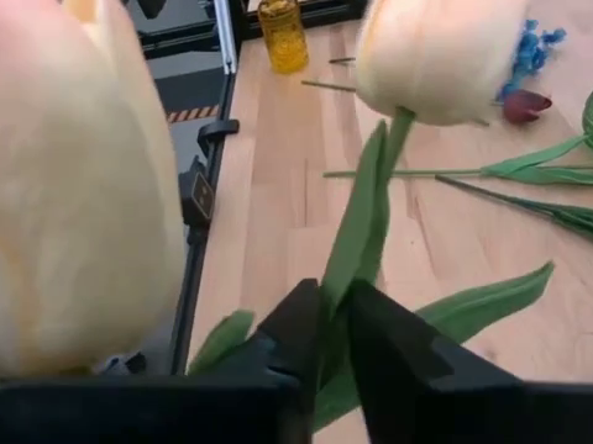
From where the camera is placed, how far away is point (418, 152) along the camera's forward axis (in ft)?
1.555

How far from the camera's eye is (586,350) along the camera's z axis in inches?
11.89

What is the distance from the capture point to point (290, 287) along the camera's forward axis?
0.391 meters

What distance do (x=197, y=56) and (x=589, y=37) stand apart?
633 mm

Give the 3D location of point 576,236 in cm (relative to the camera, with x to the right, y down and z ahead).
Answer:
(25.9, 1.3, 36.5)

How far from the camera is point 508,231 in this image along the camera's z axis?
1.256 feet

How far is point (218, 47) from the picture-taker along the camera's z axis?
0.741 m

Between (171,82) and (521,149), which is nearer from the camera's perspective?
(521,149)

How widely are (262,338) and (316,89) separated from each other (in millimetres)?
577

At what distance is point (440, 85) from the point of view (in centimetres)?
9.4

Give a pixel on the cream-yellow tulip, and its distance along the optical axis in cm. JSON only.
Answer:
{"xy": [435, 56], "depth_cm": 9.1}

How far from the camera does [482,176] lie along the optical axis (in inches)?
16.96

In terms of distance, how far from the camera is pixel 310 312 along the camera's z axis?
8.1cm

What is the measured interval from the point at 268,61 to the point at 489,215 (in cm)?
46.1

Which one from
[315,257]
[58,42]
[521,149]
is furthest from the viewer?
[521,149]

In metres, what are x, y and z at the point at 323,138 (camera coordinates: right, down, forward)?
(0.035, -0.109, 0.525)

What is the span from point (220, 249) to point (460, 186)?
0.269m

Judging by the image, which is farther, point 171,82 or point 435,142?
point 171,82
